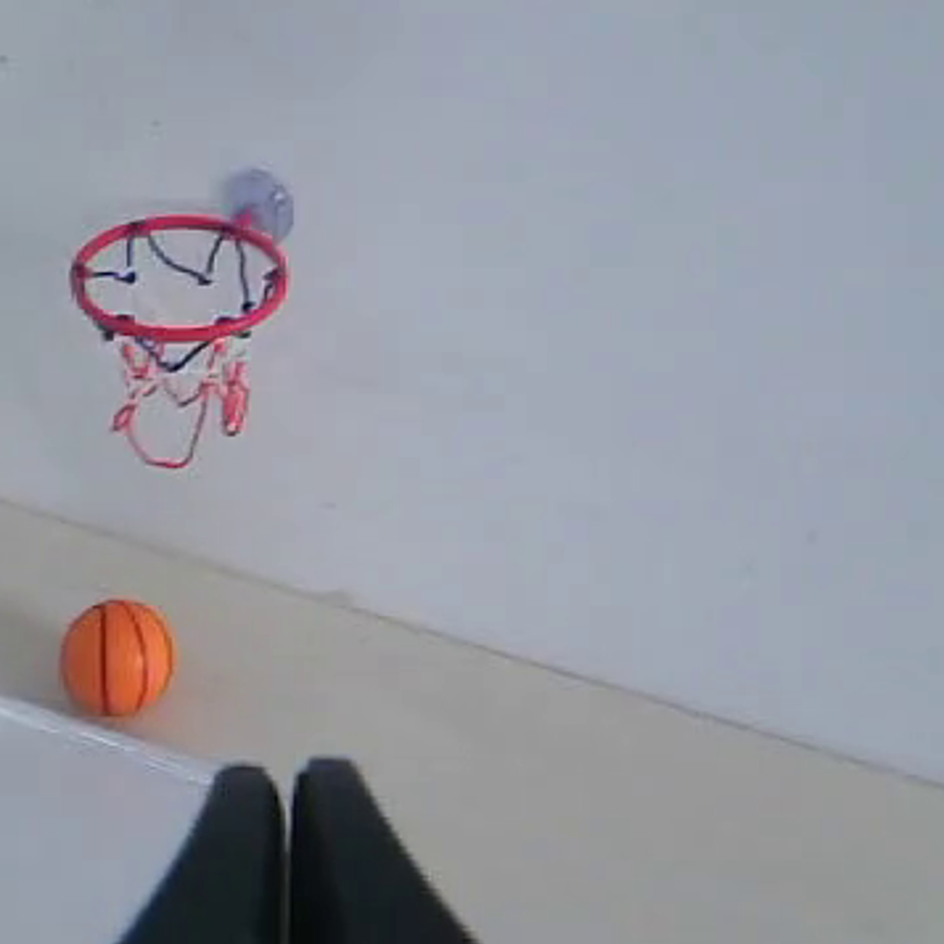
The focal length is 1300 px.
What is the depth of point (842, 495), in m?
0.627
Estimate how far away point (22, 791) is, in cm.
63.3
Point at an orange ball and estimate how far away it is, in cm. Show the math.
Pixel: (120, 649)
Opposite edges: (117, 601), (117, 715)
Size in pixels = 715 - 601 = 114 px
Actual size ~ 5.8 cm
Depth = focal length * actual size / size in pixels = 1300 * 5.8 / 114 = 66.1 cm
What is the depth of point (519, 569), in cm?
71.9
